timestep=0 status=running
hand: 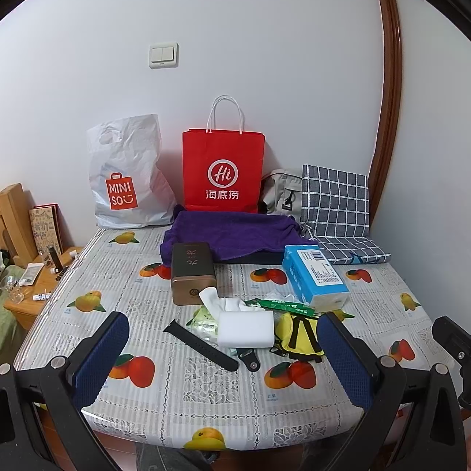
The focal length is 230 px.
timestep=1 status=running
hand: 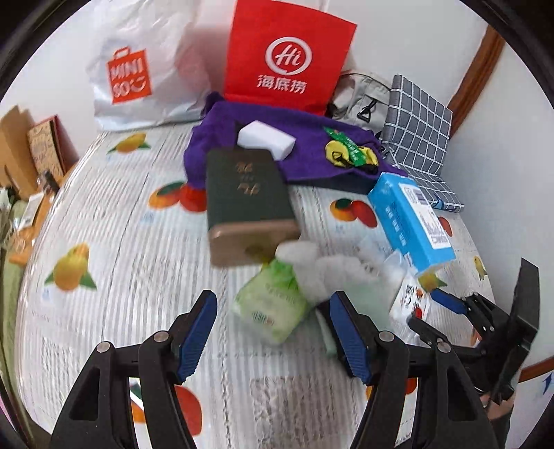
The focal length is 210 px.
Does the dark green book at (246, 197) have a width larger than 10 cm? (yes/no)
No
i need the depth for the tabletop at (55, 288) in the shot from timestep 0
By my estimate, the tabletop at (55, 288) in the shot from timestep 0 is 40.0 cm from the camera.
